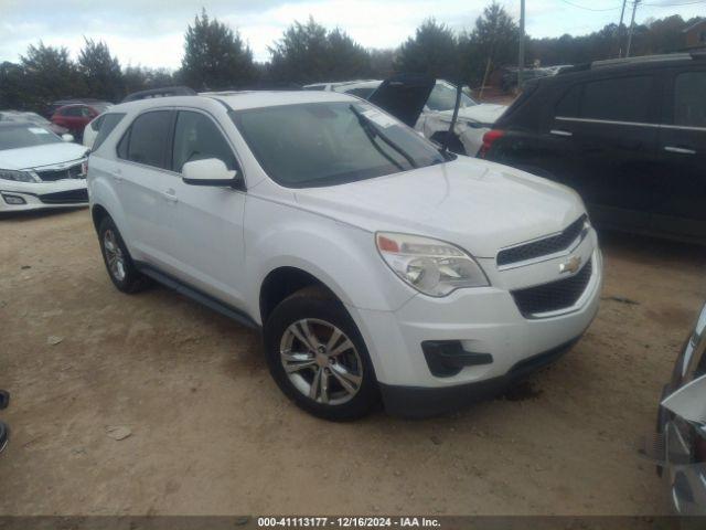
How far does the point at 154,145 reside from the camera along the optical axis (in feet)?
14.0

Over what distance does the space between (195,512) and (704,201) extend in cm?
435

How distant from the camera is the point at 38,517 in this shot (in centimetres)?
263

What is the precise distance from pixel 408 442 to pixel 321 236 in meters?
1.15

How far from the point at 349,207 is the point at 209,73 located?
123ft

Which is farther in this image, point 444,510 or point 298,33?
point 298,33

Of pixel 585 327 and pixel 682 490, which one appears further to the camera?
pixel 585 327

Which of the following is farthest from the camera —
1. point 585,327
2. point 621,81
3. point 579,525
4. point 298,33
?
point 298,33

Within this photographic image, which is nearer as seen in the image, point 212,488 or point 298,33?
point 212,488

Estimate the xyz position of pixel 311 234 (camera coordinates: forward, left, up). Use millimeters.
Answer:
(2846, 208, 152)

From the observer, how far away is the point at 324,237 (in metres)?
2.78

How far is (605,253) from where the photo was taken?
5.40m

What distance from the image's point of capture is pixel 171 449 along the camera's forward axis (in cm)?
300

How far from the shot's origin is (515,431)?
9.65 feet

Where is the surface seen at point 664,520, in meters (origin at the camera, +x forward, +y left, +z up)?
(2.35, -1.29, -1.06)

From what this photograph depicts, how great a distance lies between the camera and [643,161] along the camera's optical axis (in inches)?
189

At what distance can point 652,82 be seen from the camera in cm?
478

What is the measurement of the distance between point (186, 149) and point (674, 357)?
11.3 ft

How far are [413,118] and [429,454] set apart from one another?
417 centimetres

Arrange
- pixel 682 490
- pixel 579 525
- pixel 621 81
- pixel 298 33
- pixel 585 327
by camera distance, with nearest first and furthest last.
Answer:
pixel 682 490 < pixel 579 525 < pixel 585 327 < pixel 621 81 < pixel 298 33

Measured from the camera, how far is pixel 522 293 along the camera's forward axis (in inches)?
102

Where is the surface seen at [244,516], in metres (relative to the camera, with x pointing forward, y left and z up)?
(2.54, 0.49, -1.12)

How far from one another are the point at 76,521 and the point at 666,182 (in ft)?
15.7
